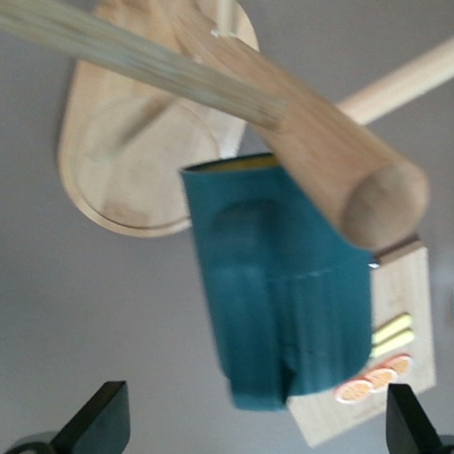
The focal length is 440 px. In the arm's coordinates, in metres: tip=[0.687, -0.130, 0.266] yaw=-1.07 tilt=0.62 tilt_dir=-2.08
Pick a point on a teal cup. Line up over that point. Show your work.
Teal cup: pixel (287, 284)
Going straight down, the gripper lands at: (257, 408)
Error right in the picture ≈ 0.016 m
Error up in the picture ≈ 0.048 m
Picture right, in the arm's axes = (cos(yaw), sin(yaw)) = (cos(-1.07), sin(-1.07)) = (0.480, -0.877)
Picture up, in the arm's axes = (-sin(yaw), cos(yaw)) = (0.877, 0.480)
Move = error right · picture right + error up · picture up = 0.016 · (0.480, -0.877) + 0.048 · (0.877, 0.480) = (0.050, 0.009) m
Goal = tip + move = (0.687, -0.130) + (0.050, 0.009) = (0.737, -0.121) m
Distance to move = √(0.050² + 0.009²) = 0.051 m
Lined up before moving (within 0.02 m)? 0.051 ≥ 0.02, so no
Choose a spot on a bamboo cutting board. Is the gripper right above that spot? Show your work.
Bamboo cutting board: pixel (129, 136)
Going straight down, the gripper lands at: (257, 408)
Error right in the picture ≈ -0.021 m
Error up in the picture ≈ 0.020 m
Picture right, in the arm's axes = (cos(yaw), sin(yaw)) = (cos(-1.07), sin(-1.07)) = (0.480, -0.877)
Picture up, in the arm's axes = (-sin(yaw), cos(yaw)) = (0.877, 0.480)
Move = error right · picture right + error up · picture up = -0.021 · (0.480, -0.877) + 0.020 · (0.877, 0.480) = (0.007, 0.028) m
Goal = tip + move = (0.687, -0.130) + (0.007, 0.028) = (0.694, -0.102) m
Distance to move = √(0.007² + 0.028²) = 0.029 m
Lined up (within 0.02 m)? 0.029 ≥ 0.02, so no
